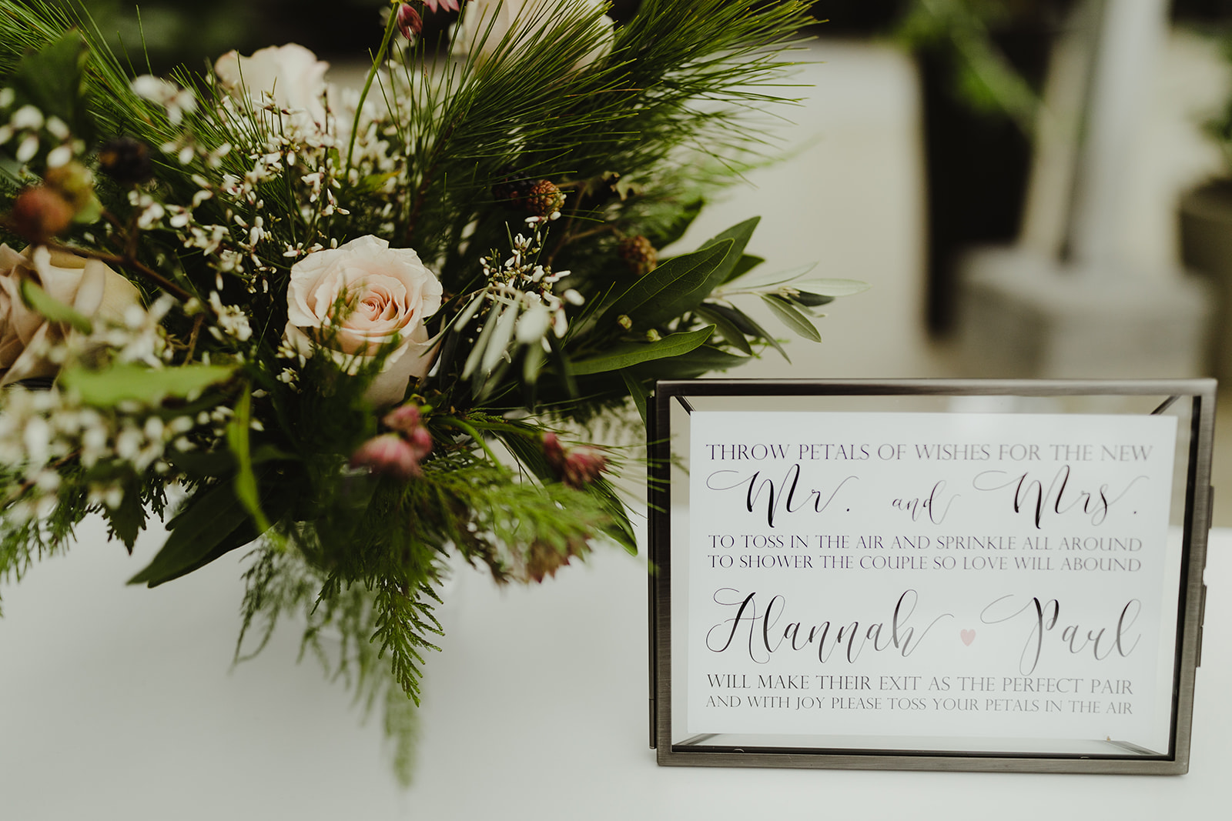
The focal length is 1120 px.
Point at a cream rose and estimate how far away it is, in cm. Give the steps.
Pixel: (365, 310)
Opposite edges: (301, 260), (431, 363)
Size in the image = sqrt((431 - 301)**2 + (363 - 260)**2) = 166 px
Real size ~ 6.3 cm
Depth = focal length * real size / size in the image = 1120 * 6.3 / 166 = 42.5 cm
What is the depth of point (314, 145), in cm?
45.4
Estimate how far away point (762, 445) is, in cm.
43.2
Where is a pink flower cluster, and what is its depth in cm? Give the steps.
Pixel: (397, 445)
Opposite edges: (369, 469), (420, 424)
Size in the image = sqrt((420 - 369)**2 + (469 - 424)**2) = 68 px
Real size ~ 2.3 cm
Depth = focal length * real size / size in the image = 1120 * 2.3 / 68 = 37.9 cm
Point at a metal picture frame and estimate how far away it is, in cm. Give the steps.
Pixel: (923, 408)
Opposite edges: (652, 586), (1204, 547)
Size in the image = sqrt((1204 - 652)**2 + (586 - 547)**2) = 553 px
Real size ~ 21.4 cm
Depth = focal length * real size / size in the image = 1120 * 21.4 / 553 = 43.3 cm
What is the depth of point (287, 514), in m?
0.426
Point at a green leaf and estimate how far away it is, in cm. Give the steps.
Pixel: (142, 383)
Opposite edges: (65, 387), (234, 372)
Size in the image = sqrt((234 - 65)**2 + (387 - 372)**2) = 170 px
Real size ~ 5.2 cm
Depth = focal length * real size / size in the image = 1120 * 5.2 / 170 = 34.3 cm
